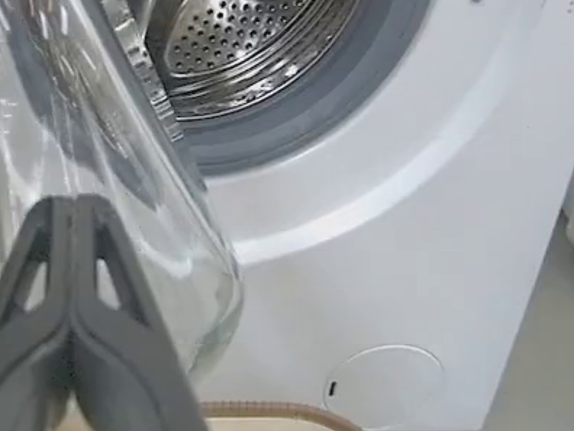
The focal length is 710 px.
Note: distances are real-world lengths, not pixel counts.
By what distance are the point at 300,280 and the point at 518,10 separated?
26.9 centimetres

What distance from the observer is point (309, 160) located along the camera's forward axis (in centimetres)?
60.3

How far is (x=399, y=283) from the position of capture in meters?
0.667

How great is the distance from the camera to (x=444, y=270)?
67.0 cm

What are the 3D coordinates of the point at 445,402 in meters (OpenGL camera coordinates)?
(0.145, -0.179, -0.760)

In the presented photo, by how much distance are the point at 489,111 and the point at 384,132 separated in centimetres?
7.6

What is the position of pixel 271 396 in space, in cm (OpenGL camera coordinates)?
(-1.8, -17.3, -71.3)

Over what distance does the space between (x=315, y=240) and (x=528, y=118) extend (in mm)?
185

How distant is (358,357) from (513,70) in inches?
11.33

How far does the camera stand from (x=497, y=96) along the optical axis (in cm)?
59.2

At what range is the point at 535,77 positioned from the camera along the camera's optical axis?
58.6cm

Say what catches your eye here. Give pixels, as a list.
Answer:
- glass bowl (35, 108)

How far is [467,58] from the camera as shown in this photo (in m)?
0.587

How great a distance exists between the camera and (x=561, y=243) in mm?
1187

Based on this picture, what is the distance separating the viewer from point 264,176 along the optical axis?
0.601m
